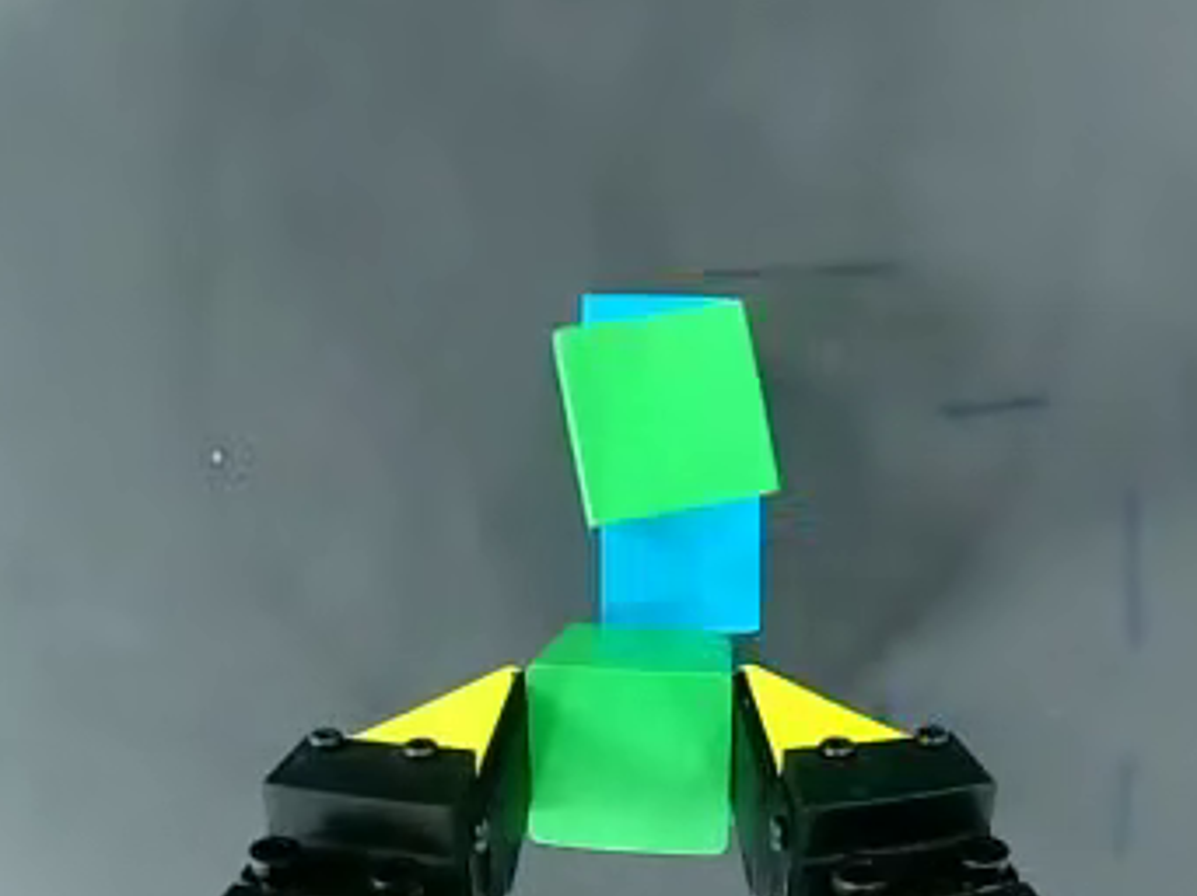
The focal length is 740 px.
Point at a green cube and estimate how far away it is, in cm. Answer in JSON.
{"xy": [659, 390], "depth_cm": 10.9}
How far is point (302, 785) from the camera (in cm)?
6.0
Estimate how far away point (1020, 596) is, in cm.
17.0
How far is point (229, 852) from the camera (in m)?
0.148
